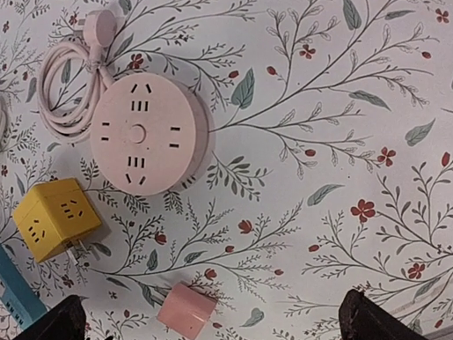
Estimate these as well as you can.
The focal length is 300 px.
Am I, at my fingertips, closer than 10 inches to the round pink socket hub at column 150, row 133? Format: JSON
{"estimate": true}

